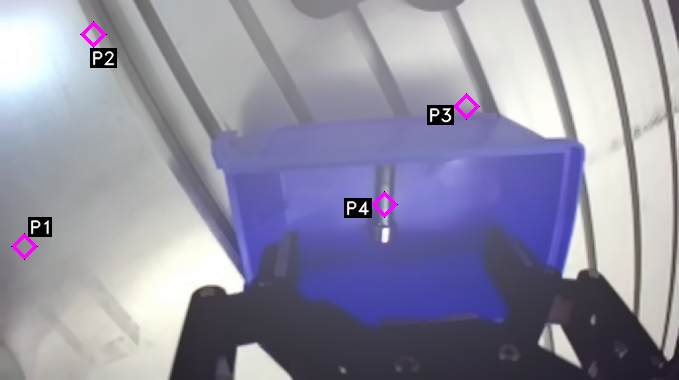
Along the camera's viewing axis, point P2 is 0.184 m out.
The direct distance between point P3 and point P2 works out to 0.223 m.
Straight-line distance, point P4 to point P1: 0.275 m.
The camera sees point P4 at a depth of 0.221 m.
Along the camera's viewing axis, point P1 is 0.238 m out.
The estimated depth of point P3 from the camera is 0.208 m.
